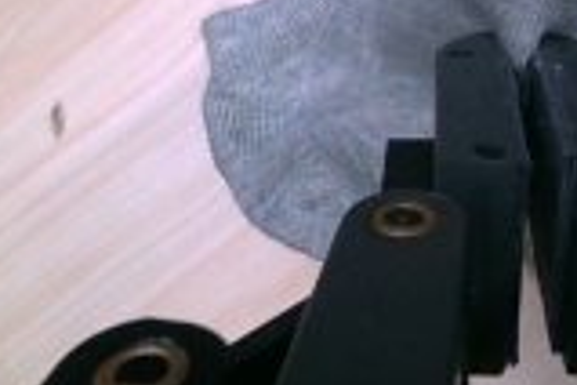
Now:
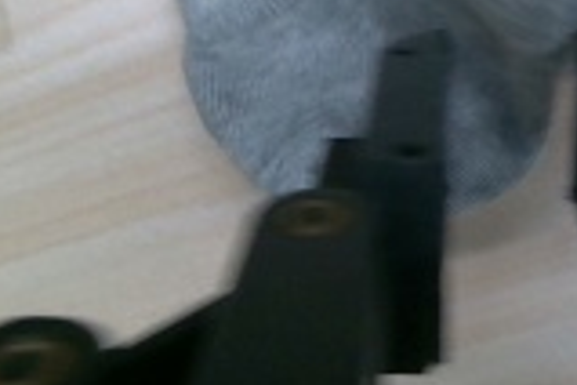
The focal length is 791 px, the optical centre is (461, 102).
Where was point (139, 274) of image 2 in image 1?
out of view
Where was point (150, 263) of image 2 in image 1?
out of view
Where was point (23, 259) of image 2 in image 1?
out of view
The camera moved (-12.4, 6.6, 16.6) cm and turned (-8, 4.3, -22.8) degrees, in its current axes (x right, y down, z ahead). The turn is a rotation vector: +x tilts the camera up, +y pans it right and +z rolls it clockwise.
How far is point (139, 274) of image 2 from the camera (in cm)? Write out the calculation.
Same point in image 1: out of view, so can't triangulate
Depth by eye ≈ 15.1 cm
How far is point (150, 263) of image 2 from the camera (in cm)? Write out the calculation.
Same point in image 1: out of view, so can't triangulate
Depth by eye ≈ 15.1 cm
